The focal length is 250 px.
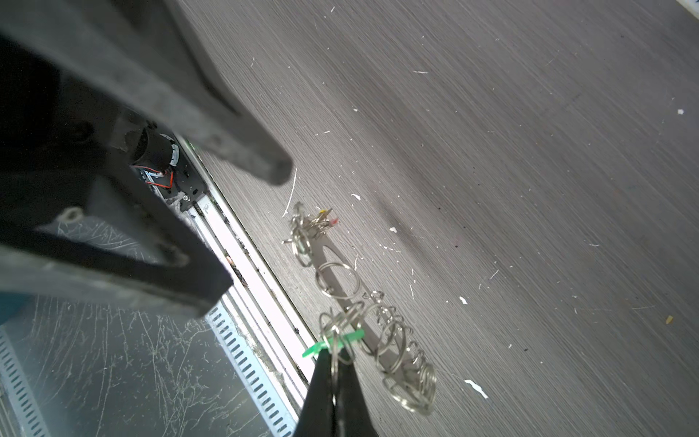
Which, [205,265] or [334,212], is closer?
[205,265]

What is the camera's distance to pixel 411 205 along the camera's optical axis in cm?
37.7

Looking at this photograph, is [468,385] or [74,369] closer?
[468,385]

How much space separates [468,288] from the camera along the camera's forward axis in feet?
1.17

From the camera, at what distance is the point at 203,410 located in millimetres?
386

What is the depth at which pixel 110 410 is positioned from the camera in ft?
1.33

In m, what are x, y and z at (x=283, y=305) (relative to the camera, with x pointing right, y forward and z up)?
(-0.082, 0.390, -0.125)

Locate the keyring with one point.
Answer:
(398,340)

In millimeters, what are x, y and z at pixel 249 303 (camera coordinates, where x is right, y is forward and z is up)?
(-137, 395, -125)

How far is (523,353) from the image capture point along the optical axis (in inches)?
13.35

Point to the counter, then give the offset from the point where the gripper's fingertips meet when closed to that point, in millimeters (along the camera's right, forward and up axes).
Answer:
(492, 150), offset (238, 274, 150)

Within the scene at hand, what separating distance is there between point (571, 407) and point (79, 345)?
768mm

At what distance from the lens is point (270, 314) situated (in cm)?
39.0

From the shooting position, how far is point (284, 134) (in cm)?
41.5

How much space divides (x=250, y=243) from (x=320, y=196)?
0.452ft

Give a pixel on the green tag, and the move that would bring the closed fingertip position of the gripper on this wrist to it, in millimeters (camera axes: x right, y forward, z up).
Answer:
(351, 336), offset (7, -4, 11)

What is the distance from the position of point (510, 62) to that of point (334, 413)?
1.629 feet

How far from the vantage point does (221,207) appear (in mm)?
418

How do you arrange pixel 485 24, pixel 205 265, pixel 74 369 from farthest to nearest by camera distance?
pixel 74 369, pixel 485 24, pixel 205 265

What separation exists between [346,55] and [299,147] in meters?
0.17
